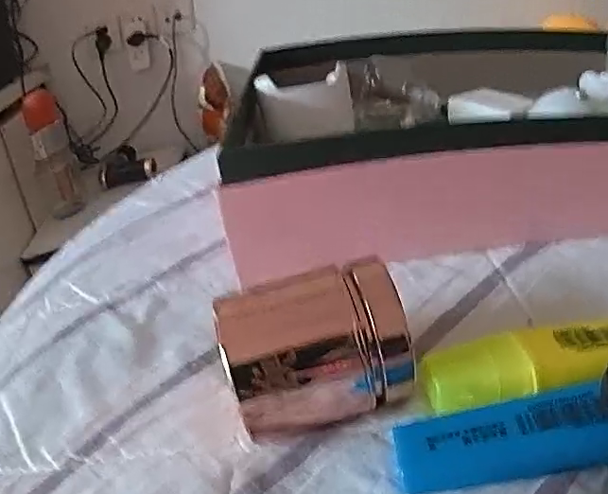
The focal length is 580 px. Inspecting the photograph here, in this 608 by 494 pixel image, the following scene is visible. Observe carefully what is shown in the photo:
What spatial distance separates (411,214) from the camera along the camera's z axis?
0.237 metres

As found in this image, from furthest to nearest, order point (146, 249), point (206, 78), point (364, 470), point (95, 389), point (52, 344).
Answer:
point (206, 78) > point (146, 249) > point (52, 344) > point (95, 389) > point (364, 470)

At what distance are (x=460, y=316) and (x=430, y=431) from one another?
0.068m

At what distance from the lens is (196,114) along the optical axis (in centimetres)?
133.6

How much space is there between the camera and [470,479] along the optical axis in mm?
136

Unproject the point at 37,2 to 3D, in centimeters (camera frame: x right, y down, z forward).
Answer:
(-65.3, -58.8, 118.5)

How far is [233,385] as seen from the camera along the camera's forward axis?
15.2cm

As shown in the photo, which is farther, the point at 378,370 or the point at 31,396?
the point at 31,396

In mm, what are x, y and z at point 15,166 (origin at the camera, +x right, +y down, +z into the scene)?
(-592, -187, 1078)

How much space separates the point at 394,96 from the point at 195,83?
102.0cm

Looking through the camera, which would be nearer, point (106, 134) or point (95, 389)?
point (95, 389)

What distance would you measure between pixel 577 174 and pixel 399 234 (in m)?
0.080

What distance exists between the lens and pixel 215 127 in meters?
1.263

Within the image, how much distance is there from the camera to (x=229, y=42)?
127.7 centimetres

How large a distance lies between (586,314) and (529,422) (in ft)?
0.239

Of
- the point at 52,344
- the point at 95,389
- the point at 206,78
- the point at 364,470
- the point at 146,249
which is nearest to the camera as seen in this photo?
the point at 364,470

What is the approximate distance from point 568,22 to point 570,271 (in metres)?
1.112

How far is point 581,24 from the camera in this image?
3.585 ft

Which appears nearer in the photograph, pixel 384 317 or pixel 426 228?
pixel 384 317

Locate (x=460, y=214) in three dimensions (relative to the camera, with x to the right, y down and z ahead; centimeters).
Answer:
(6.5, -1.4, 23.8)

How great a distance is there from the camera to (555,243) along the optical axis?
0.240m

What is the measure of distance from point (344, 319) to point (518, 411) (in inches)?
2.12

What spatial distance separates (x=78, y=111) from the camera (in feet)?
4.266
